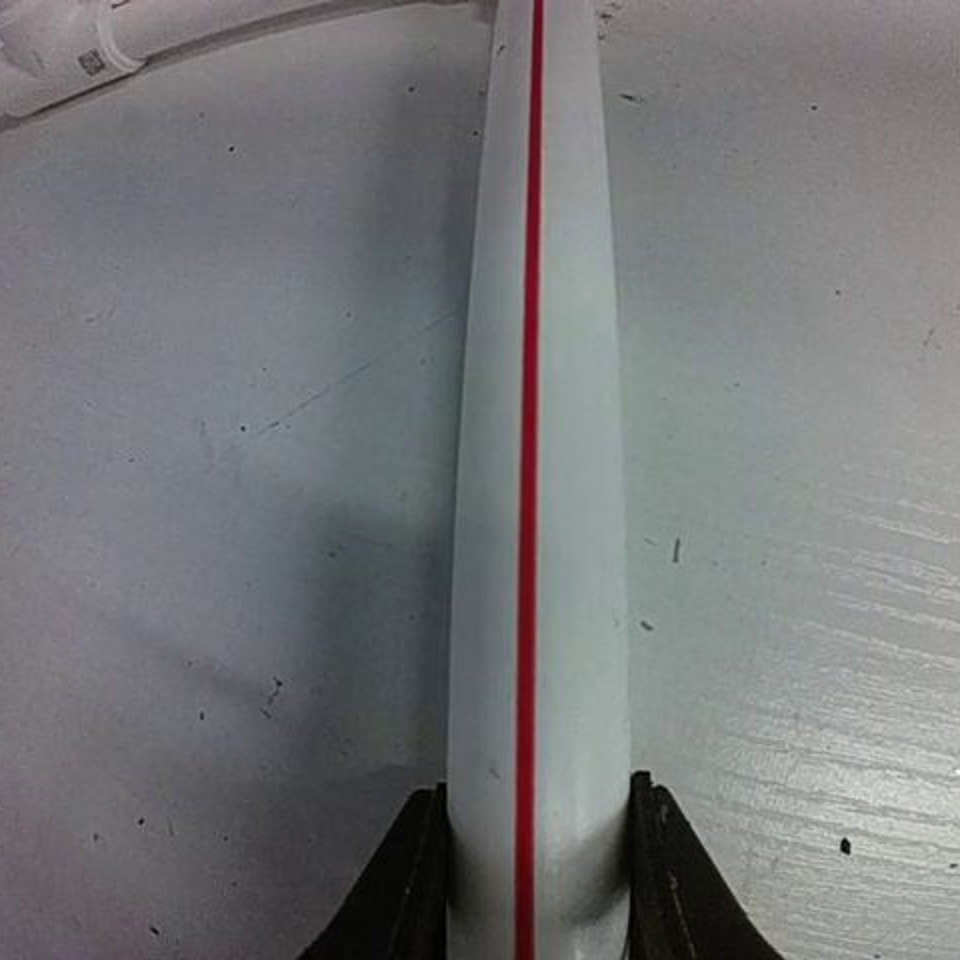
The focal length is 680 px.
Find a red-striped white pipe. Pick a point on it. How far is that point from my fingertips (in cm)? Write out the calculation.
Where the fingertips would meet: pixel (549, 812), depth ≈ 9.4 cm
Red-striped white pipe: pixel (539, 721), depth ≈ 8.6 cm
Ahead = object depth - fingertip depth = 8.6 - 9.4 = -0.8 cm
Right of the fingertips ≈ -0.1 cm
Down from the fingertips ≈ -1.8 cm
Distance = √(ahead² + right² + down²) = √((-0.8)² + (-0.1)² + (-1.8)²) = 2.0 cm
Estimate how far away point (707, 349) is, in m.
0.122
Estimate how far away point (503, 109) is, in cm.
14.1
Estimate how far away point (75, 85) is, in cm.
19.0
